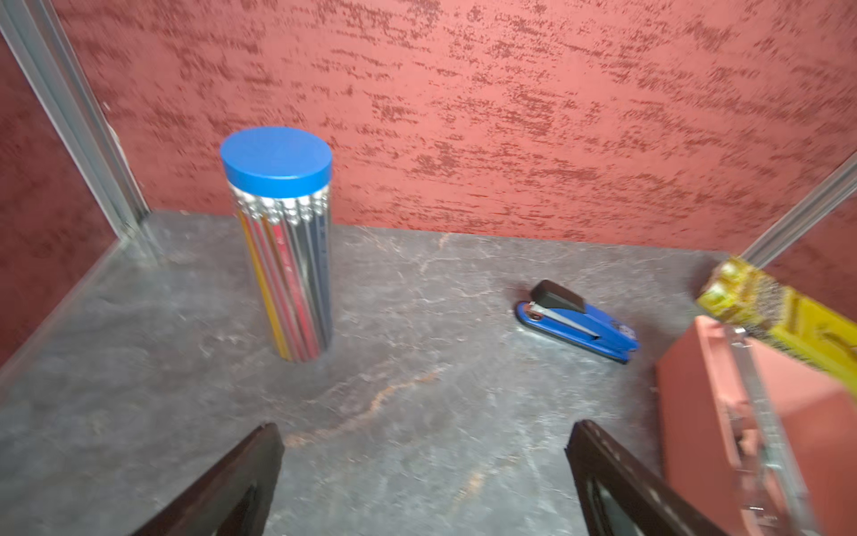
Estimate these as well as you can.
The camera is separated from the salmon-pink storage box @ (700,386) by 31.3 cm.
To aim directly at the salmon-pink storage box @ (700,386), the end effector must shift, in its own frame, down.
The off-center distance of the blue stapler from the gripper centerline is 17.5 cm right.
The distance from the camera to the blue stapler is 39.7 cm.
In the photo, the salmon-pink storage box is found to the right of the gripper.
